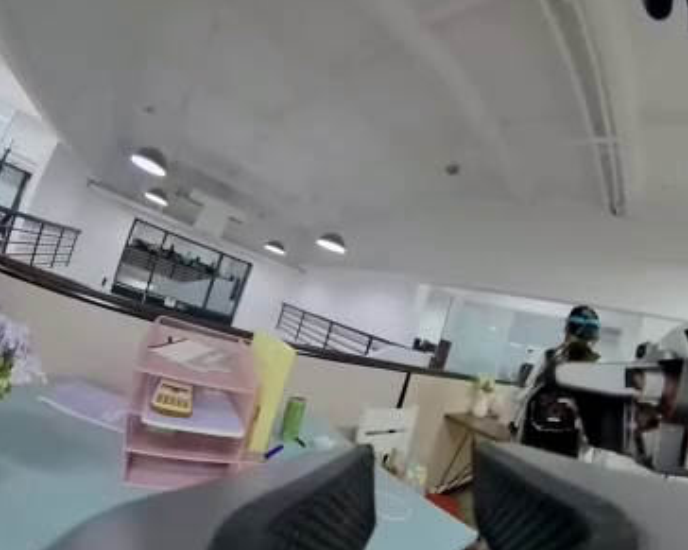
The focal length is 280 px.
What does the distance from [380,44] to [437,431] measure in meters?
3.42

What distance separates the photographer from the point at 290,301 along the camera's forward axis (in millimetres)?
7063

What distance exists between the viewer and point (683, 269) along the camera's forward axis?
175.9cm

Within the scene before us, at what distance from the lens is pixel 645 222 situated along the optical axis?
7.355ft

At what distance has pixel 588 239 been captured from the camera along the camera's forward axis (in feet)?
9.14

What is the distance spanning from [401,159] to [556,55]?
2.58 metres

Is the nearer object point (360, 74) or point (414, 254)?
point (360, 74)

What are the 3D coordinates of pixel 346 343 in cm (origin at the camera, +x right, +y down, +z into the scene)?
(3.0, 141.4, 588.1)

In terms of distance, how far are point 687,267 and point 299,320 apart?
706.1 centimetres

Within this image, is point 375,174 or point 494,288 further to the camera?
point 375,174

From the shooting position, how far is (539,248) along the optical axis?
3.28 meters

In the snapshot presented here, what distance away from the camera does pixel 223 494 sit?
0.07 metres

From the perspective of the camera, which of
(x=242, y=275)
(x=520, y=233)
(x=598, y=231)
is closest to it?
(x=598, y=231)

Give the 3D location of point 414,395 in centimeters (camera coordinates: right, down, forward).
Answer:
(39.5, 71.5, 153.6)

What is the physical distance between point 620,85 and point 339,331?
5.90 meters

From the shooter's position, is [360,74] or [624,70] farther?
[360,74]

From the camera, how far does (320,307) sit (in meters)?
6.74

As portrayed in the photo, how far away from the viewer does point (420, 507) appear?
0.58 metres

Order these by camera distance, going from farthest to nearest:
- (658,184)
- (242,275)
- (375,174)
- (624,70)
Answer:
(242,275), (375,174), (658,184), (624,70)

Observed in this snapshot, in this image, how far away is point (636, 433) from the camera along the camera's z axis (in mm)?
155

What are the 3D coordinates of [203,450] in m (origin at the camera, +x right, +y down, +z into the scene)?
(-0.305, 0.343, 0.516)

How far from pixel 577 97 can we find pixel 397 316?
438.8cm

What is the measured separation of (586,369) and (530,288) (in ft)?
12.41
